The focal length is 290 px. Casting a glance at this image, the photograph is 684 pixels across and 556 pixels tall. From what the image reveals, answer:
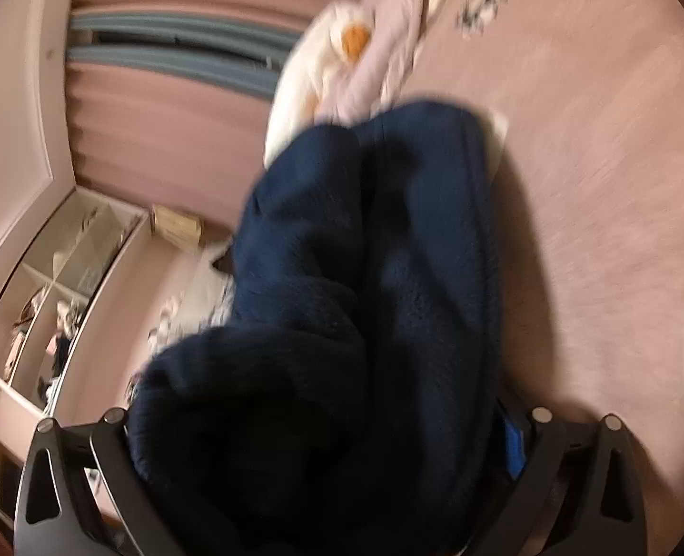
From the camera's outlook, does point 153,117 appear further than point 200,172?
No

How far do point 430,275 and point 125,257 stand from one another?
2.028 metres

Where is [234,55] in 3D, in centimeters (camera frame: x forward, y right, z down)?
(103.0, -50.5, -106.6)

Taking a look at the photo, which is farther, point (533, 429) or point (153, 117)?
point (153, 117)

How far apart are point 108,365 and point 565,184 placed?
78.27 inches

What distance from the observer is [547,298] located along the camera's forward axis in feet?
0.291

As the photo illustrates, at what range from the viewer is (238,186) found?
163.5 cm

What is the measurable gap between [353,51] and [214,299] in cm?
142.1

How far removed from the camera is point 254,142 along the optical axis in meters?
1.404

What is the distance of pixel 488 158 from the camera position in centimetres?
14.1

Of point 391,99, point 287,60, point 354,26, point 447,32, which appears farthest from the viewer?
point 287,60

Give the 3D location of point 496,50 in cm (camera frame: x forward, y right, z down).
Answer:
(14.1, 11.5, -16.4)

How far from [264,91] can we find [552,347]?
58.19 inches

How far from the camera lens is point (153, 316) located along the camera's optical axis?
5.166 feet

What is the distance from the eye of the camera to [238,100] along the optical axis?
1196 mm

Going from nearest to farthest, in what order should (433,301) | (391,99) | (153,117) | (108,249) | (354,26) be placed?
(433,301), (391,99), (354,26), (153,117), (108,249)

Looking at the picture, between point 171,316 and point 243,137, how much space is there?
114.7cm

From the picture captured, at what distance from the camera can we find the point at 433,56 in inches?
10.08

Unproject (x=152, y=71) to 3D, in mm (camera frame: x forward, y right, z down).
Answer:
(991, -983, -1077)

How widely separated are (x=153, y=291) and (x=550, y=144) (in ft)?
6.766

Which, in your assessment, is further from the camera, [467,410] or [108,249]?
[108,249]

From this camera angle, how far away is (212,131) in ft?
4.384

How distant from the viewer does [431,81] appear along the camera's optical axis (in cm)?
24.8
